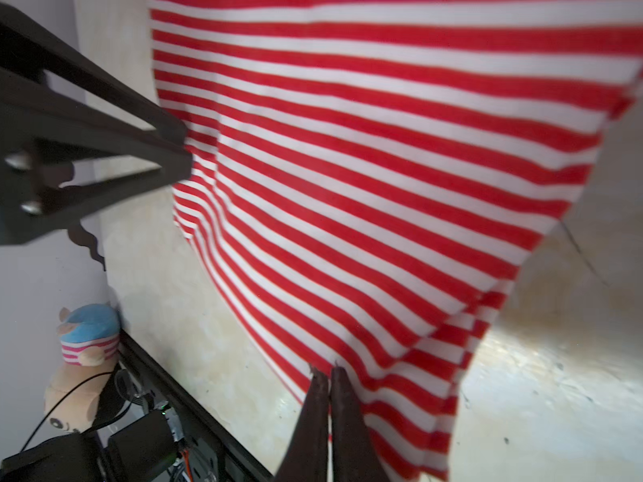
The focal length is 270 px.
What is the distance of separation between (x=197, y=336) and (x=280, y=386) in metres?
0.128

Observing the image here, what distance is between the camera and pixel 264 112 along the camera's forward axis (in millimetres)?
134

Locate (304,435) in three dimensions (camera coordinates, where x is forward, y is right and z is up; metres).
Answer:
(0.067, -0.004, -0.044)

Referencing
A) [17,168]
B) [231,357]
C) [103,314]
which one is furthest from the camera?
[103,314]

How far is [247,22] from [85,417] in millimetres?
516

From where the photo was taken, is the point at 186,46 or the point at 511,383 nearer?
the point at 511,383

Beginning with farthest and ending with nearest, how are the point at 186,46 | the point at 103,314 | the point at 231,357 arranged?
the point at 103,314, the point at 231,357, the point at 186,46

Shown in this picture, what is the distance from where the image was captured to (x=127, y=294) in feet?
1.391

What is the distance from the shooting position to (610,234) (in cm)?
9.0

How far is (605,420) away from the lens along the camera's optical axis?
9.9 centimetres

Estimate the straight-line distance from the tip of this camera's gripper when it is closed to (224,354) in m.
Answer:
0.203

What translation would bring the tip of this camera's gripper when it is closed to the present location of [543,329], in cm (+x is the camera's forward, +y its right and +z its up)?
(1.0, 8.7, 1.4)

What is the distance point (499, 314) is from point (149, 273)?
38.3cm

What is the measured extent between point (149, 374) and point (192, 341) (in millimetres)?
152

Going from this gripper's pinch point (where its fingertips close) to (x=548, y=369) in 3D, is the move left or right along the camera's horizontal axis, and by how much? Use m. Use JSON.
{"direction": "right", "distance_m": 0.089}

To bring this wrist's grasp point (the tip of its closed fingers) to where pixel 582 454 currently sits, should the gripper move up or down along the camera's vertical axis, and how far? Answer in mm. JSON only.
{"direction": "down", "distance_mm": 31}

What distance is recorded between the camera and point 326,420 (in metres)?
0.073

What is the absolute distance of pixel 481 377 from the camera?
0.124 metres

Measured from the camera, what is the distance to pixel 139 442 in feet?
1.001

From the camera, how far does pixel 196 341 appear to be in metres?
0.302

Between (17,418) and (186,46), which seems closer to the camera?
(186,46)

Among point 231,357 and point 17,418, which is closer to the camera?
point 231,357

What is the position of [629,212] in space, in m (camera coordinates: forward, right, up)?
(0.086, 0.102, 0.009)

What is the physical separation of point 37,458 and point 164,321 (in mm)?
140

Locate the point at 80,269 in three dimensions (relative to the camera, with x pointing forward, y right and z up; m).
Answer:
(0.510, -0.440, -0.048)

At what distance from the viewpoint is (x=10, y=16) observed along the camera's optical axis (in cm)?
11.0
